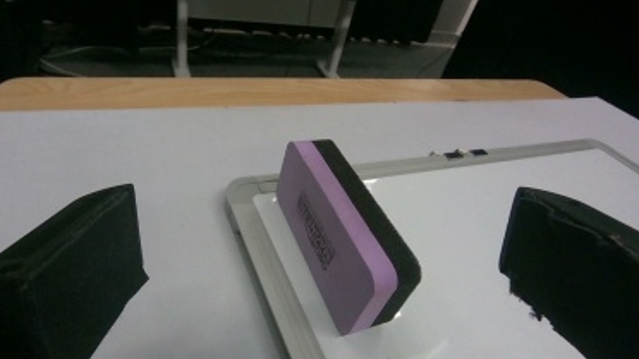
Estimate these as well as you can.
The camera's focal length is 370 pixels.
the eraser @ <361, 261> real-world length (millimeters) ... 108
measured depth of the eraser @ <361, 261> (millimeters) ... 168
